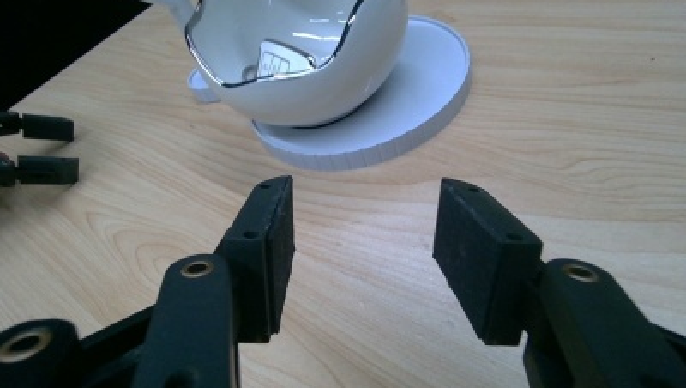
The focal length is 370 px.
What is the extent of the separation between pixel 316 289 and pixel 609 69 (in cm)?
22.5

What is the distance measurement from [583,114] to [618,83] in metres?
0.03

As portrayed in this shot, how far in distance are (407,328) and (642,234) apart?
0.11m

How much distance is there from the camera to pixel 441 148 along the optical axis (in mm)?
230

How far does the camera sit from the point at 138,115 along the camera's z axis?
0.36 meters

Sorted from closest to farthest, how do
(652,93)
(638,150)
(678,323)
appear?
(678,323)
(638,150)
(652,93)

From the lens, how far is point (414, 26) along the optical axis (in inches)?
11.90

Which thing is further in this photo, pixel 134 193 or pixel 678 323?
pixel 134 193

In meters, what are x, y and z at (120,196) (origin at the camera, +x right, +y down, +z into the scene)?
(-0.174, 0.002, 0.287)

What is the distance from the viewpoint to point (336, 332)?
176 millimetres

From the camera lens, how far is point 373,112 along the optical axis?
0.810ft

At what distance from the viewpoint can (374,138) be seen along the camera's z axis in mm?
231

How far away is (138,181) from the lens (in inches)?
11.56

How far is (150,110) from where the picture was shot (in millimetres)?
361

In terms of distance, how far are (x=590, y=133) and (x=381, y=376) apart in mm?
172

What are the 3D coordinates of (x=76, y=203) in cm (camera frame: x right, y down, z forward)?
(-21.8, 0.8, 29.8)

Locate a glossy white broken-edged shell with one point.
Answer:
[314, 57]

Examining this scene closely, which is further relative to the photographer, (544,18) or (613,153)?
(544,18)
